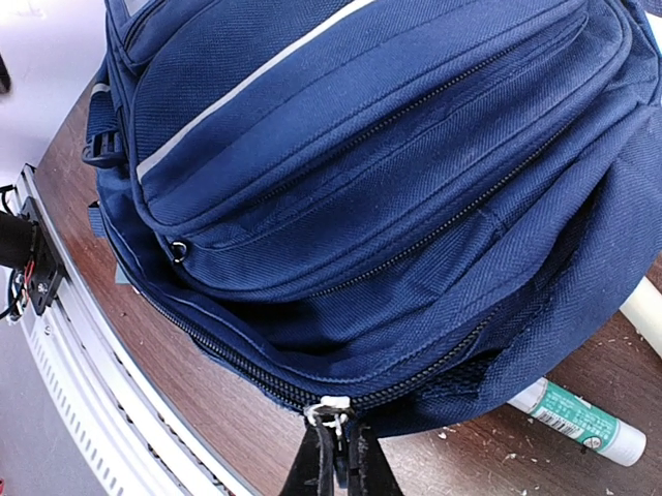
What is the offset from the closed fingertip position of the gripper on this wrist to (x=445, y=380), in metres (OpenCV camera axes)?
(0.031, -0.015, 0.003)

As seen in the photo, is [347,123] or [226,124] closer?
[347,123]

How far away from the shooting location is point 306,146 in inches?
4.32

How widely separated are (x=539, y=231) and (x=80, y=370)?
1.172ft

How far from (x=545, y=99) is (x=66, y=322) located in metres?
0.406

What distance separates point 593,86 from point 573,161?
3.1cm

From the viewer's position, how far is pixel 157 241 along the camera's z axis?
0.150 m

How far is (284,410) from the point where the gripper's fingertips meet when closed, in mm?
110

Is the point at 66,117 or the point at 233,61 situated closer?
the point at 233,61

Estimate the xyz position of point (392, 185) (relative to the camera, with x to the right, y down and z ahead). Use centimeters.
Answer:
(1.7, -1.9, 10.7)

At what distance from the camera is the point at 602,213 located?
0.083 m

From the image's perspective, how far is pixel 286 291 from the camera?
119 millimetres

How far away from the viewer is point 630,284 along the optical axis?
0.269ft

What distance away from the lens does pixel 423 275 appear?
0.106m

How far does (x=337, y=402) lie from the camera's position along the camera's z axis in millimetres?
83

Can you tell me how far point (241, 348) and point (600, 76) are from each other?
0.502 ft

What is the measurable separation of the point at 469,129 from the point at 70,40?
0.619 meters

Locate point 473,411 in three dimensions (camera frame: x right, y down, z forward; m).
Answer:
(0.040, 0.048, 0.089)

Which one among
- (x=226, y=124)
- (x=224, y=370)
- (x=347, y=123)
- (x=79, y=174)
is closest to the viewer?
(x=347, y=123)

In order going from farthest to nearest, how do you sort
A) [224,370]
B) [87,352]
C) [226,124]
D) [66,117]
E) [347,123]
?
[66,117] → [87,352] → [224,370] → [226,124] → [347,123]

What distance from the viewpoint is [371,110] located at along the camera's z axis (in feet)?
0.338

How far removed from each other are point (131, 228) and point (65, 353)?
0.761 ft

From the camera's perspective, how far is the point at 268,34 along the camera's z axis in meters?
0.128

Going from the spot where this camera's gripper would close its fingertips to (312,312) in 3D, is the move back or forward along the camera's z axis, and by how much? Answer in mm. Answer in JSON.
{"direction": "forward", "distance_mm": 27}

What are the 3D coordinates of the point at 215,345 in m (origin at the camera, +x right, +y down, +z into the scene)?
(-0.040, 0.033, 0.108)

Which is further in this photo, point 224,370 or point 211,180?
point 224,370

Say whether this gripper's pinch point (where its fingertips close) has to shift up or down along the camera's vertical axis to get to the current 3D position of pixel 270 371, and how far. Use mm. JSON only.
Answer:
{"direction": "up", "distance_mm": 18}
